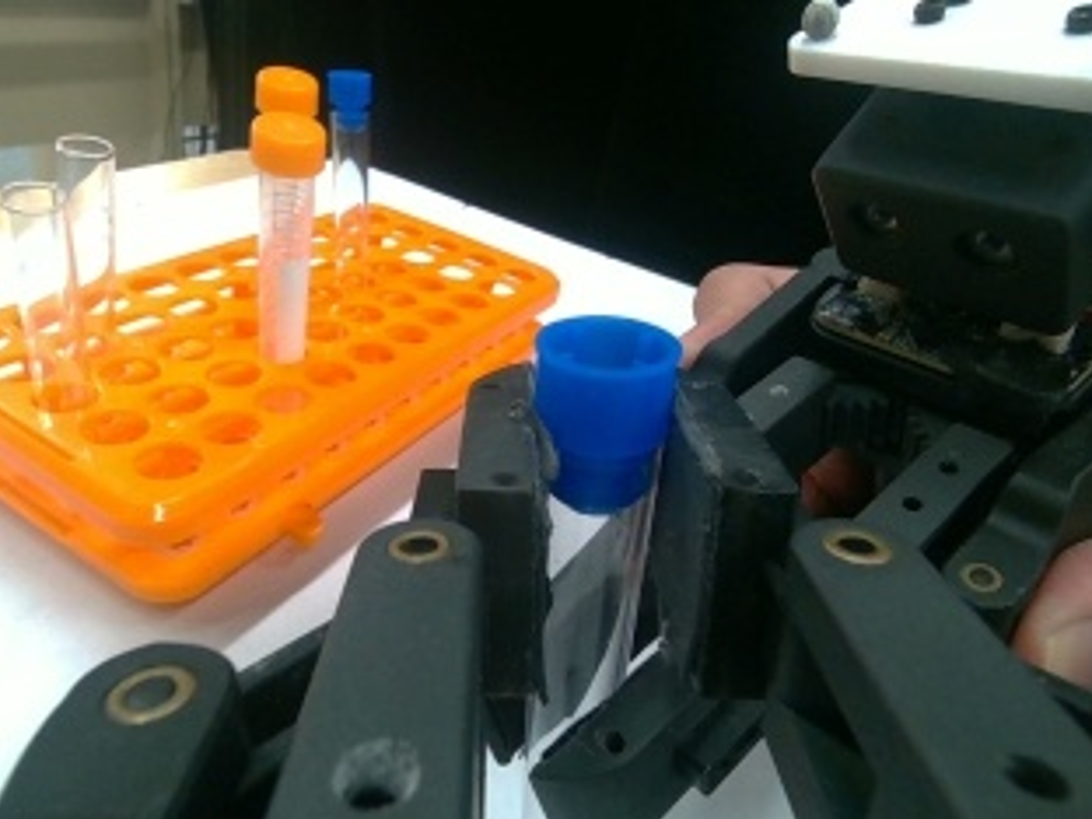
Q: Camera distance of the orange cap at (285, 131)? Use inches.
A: About 8.4 inches
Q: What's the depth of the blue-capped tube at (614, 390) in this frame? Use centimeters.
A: About 9.2 centimeters
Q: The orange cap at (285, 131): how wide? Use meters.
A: About 0.019 meters
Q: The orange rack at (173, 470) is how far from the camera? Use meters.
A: About 0.217 meters
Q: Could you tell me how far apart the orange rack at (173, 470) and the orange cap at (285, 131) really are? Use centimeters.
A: About 10.1 centimeters
